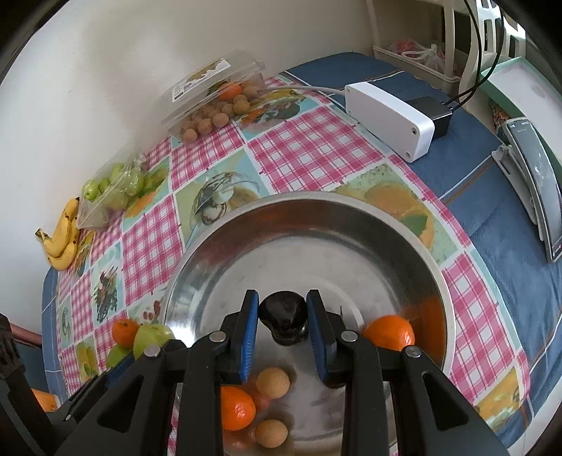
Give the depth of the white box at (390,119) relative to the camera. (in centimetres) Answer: I'd say 17.1 cm.
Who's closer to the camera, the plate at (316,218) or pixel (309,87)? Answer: The plate at (316,218), it seems.
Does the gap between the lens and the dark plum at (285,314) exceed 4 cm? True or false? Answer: True
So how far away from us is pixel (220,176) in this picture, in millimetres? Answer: The camera is 251 mm from pixel (220,176).
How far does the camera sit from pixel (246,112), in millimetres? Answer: Looks like 299 mm.
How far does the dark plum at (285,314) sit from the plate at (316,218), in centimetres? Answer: Around 8.9 cm, point to point.
